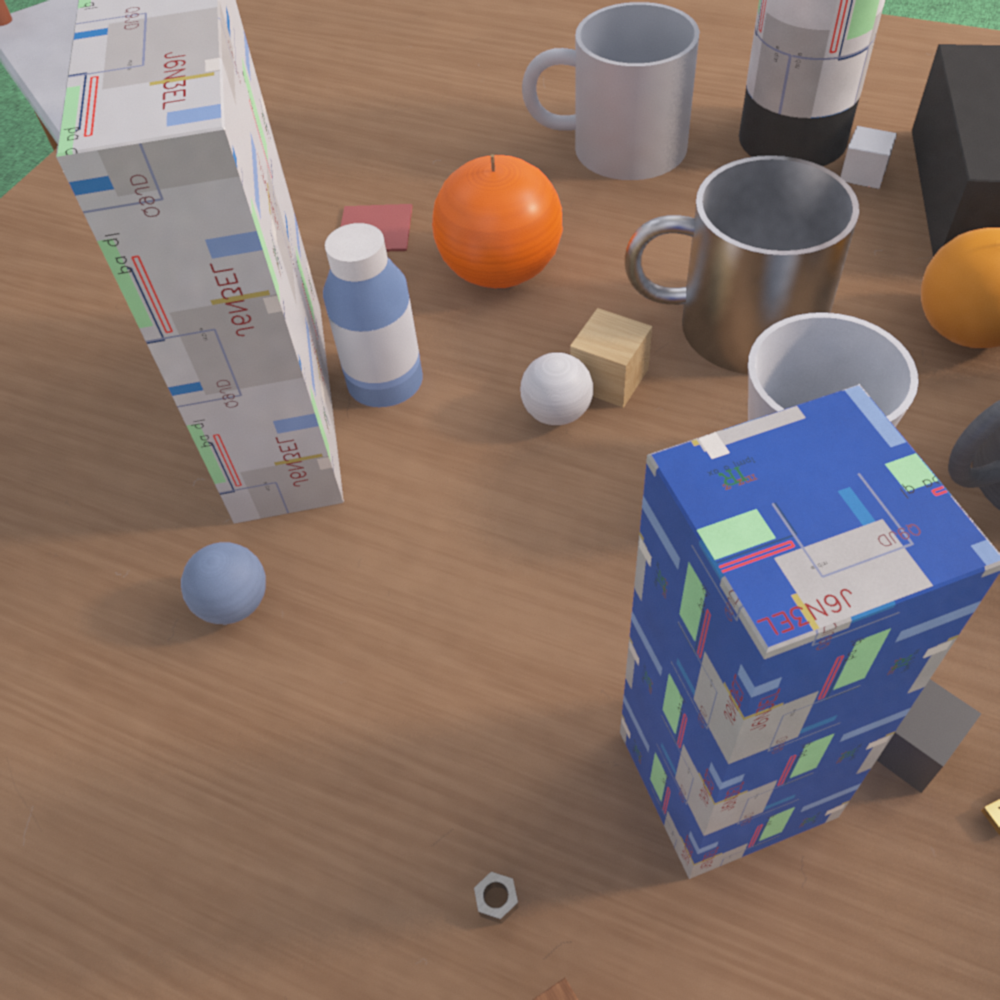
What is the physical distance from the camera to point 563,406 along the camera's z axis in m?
0.522

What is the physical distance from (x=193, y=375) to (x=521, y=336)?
0.733ft

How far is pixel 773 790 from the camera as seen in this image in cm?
34.0

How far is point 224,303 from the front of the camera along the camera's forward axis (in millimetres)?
405

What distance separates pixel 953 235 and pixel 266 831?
0.508 m

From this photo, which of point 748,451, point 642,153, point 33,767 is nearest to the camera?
point 748,451

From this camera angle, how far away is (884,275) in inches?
23.84

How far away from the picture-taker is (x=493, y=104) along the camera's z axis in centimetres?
74.4

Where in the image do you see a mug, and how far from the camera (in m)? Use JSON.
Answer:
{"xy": [626, 98], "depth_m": 0.630}

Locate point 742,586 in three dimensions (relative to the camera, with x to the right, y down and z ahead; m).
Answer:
(0.062, 0.022, 0.250)

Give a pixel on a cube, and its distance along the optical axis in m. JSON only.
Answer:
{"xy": [868, 157], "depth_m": 0.642}

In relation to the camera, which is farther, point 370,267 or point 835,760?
point 370,267

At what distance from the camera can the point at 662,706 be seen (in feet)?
1.153

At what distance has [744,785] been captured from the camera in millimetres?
322

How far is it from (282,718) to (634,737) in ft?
0.535

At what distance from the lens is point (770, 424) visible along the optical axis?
0.282 m

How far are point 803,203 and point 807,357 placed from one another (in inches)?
4.69

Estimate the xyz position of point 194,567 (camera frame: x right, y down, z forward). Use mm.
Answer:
(-144, 32, 460)

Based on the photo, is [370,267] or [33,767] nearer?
[33,767]
